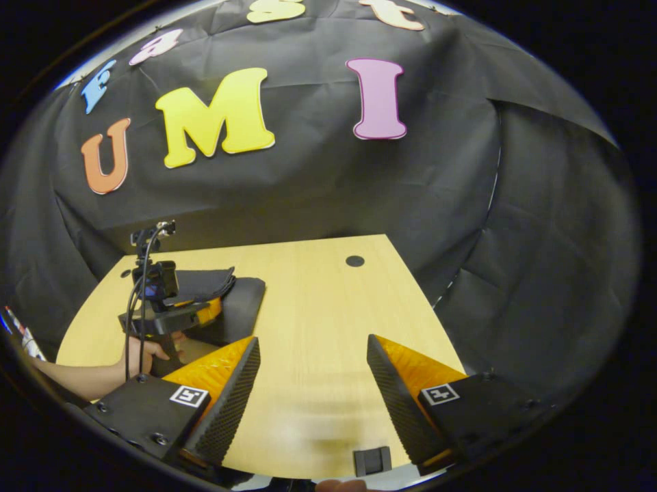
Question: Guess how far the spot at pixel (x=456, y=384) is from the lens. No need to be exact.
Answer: 7 centimeters.

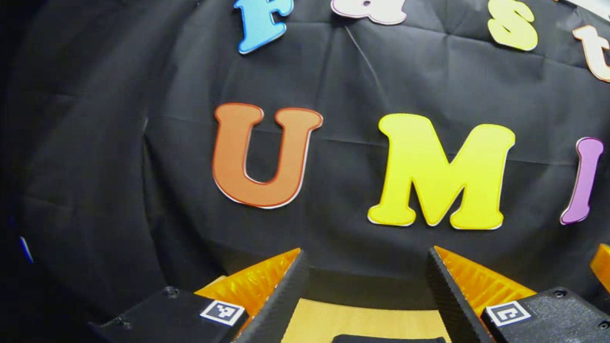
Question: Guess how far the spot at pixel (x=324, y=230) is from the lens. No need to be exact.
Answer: 45 centimeters.

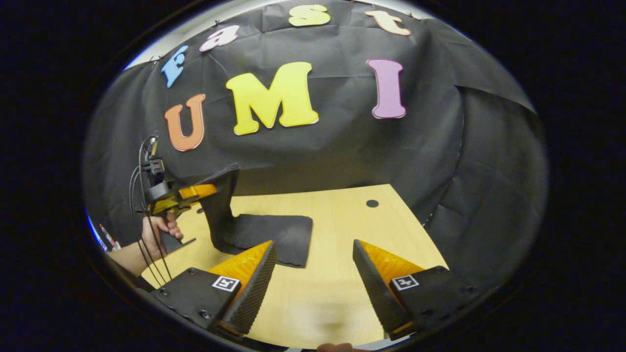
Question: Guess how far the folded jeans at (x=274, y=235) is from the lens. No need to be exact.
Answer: 48 centimeters.

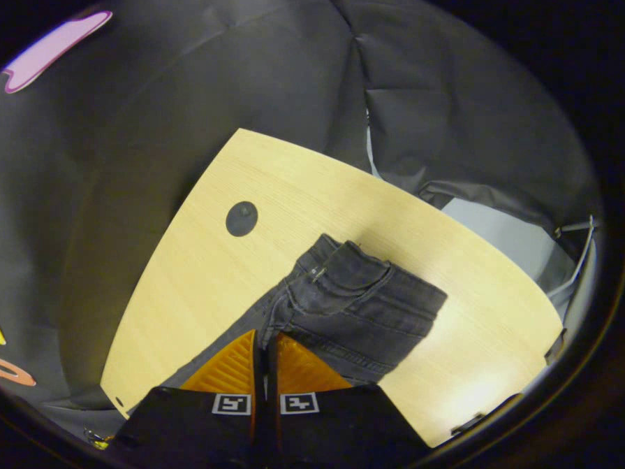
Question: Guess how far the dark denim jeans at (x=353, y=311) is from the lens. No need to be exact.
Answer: 20 centimeters.

